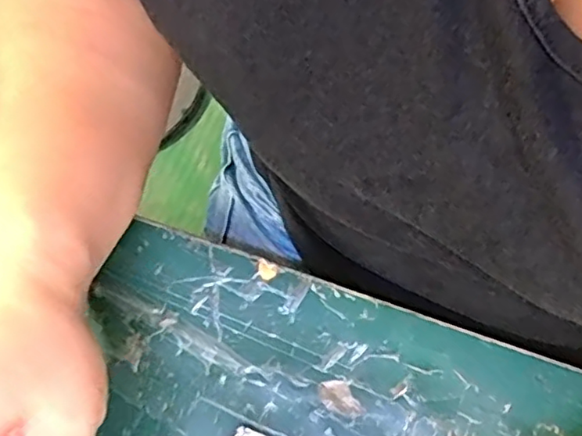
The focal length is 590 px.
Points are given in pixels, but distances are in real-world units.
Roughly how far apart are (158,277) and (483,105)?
0.570 ft

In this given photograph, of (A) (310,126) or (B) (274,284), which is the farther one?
(B) (274,284)

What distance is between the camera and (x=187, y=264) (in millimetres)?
287

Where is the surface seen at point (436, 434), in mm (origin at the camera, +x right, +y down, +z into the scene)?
(66, 98, 254)

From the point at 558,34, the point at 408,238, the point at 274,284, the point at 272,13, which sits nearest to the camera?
the point at 558,34

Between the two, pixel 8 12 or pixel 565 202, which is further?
pixel 8 12

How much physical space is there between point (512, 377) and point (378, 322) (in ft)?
0.218

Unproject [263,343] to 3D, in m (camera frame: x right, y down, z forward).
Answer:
(-0.012, 0.059, 0.273)

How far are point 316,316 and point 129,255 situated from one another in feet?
0.309

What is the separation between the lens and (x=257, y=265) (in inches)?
11.21

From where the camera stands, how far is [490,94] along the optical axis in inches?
6.87

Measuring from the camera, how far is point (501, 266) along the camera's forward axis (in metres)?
0.211

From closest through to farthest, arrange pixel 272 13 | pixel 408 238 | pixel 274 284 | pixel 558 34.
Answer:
1. pixel 558 34
2. pixel 272 13
3. pixel 408 238
4. pixel 274 284

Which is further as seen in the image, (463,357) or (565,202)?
(463,357)

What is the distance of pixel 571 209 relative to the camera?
172mm

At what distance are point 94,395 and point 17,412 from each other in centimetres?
2.5

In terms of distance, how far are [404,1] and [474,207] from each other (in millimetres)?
70

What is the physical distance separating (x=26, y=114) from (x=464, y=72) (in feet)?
0.597

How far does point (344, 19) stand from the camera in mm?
186

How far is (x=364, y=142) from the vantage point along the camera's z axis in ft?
0.673

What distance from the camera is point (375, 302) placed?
0.275 m

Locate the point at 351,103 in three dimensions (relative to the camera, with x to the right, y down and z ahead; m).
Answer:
(0.021, -0.037, 0.199)

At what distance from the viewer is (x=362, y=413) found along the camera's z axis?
26.0 cm
